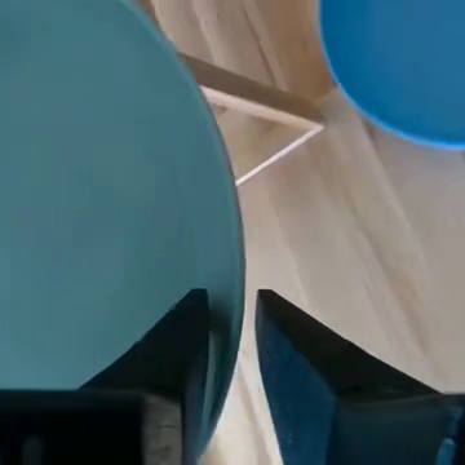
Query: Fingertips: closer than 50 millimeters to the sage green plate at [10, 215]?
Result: nope
